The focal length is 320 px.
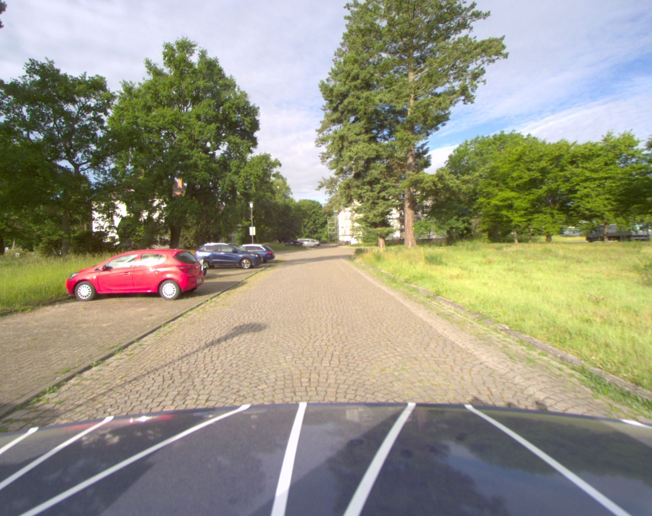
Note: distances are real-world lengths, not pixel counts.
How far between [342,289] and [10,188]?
3264cm

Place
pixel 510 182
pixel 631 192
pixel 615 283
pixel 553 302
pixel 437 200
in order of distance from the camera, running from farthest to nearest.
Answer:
pixel 510 182 → pixel 631 192 → pixel 437 200 → pixel 615 283 → pixel 553 302

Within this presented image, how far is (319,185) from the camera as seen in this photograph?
1414 inches

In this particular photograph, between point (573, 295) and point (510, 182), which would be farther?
point (510, 182)

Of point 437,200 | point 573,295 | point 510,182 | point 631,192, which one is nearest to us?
point 573,295

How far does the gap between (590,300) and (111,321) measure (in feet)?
36.6

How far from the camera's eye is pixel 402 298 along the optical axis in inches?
370

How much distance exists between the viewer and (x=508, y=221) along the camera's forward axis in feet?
119

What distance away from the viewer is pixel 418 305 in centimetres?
866

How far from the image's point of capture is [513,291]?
8.93 metres

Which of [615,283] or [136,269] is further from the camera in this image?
[615,283]

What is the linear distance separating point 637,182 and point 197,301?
32.3 metres

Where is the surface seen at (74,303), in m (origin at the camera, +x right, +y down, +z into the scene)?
(-7.71, 1.38, 9.39)

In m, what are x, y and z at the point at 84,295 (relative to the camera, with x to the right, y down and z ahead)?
(-6.97, 1.06, 8.82)

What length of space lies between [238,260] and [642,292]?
1692 centimetres

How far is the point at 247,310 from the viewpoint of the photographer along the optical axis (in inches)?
312

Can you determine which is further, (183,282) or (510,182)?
(510,182)

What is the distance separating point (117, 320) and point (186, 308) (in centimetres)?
174

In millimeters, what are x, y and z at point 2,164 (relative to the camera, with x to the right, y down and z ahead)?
(-22562, -6473, 20480)

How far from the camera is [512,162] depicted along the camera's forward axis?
3612 centimetres

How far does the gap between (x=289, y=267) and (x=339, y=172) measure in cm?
1540

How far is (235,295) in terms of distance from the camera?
10.6 m

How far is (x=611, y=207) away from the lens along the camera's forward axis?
2992 centimetres
